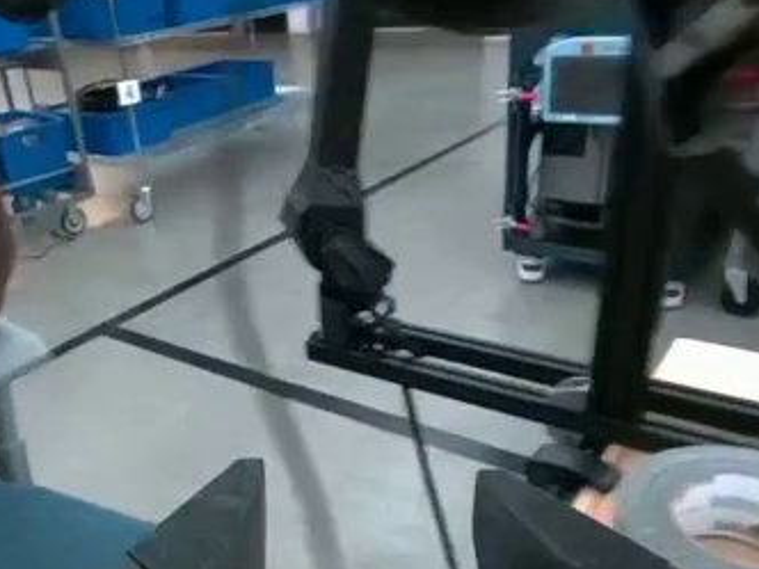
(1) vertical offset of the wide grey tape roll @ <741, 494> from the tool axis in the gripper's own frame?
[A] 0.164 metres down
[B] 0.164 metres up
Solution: [A] 0.164 metres down
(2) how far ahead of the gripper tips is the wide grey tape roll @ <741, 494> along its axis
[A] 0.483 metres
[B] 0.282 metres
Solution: [B] 0.282 metres
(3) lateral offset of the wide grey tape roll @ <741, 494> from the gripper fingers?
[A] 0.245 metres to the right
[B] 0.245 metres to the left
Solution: [A] 0.245 metres to the right
